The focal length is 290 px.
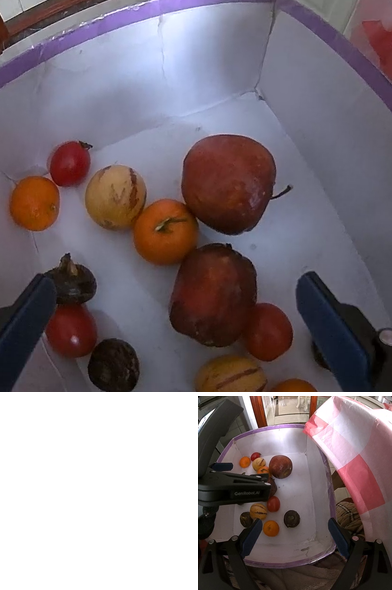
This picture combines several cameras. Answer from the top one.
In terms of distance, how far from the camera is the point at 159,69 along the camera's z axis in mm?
201

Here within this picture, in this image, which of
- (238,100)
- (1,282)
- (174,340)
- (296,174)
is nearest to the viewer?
(1,282)

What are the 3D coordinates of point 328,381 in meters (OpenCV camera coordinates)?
(0.106, 0.144, 0.179)

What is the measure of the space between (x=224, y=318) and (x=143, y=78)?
0.172m

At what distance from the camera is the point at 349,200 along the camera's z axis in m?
0.208

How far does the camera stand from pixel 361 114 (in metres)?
0.163

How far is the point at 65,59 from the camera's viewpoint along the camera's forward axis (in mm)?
154

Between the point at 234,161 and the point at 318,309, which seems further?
the point at 234,161

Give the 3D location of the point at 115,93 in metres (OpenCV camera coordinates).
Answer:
(-0.058, -0.076, 0.200)

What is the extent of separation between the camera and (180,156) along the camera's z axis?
0.241m

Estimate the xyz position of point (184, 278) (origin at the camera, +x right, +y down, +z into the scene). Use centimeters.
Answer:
(-0.7, 4.9, 17.1)

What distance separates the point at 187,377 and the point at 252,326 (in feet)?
0.205

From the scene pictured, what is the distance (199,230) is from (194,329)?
79 mm

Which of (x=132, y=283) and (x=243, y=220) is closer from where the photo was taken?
(x=243, y=220)

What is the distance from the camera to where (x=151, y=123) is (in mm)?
245

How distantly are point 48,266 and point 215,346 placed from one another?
139 mm

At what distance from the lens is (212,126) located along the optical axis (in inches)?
9.91

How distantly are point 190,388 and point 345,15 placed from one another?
0.971 metres

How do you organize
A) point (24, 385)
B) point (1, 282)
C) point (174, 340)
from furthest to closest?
1. point (174, 340)
2. point (1, 282)
3. point (24, 385)

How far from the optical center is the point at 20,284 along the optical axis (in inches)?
6.50

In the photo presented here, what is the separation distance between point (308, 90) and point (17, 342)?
0.746 feet

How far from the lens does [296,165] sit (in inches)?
9.46

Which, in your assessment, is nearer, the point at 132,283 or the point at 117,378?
the point at 117,378
